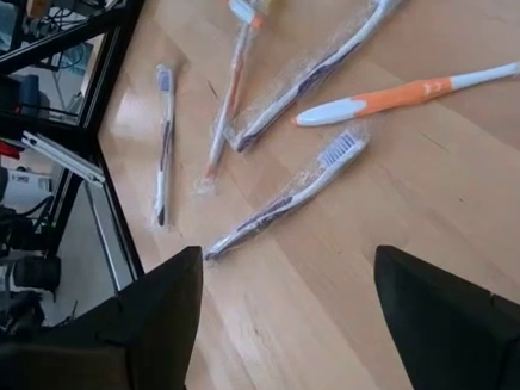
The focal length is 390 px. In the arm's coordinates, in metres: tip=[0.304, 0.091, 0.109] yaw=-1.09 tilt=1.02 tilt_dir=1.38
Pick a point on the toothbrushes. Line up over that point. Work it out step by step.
Toothbrushes: pixel (288, 203)
Spot straight below the gripper: (479, 267)
Gap right in the picture ≈ -0.121 m
Gap up in the picture ≈ 0.047 m
Picture right, in the arm's axes = (cos(yaw), sin(yaw)) = (cos(-1.09), sin(-1.09)) = (0.462, -0.887)
Picture up, in the arm's axes = (-sin(yaw), cos(yaw)) = (0.887, 0.462)
Move = gap right × picture right + gap up × picture up = -0.121 × (0.462, -0.887) + 0.047 × (0.887, 0.462) = (-0.014, 0.129) m
Goal = tip + move = (0.304, 0.091) + (-0.014, 0.129) = (0.290, 0.220) m
Length of the move = √((-0.014)² + 0.129²) = 0.130 m
Lined up to begin with (within 0.02 m)? 0.130 ≥ 0.02, so no
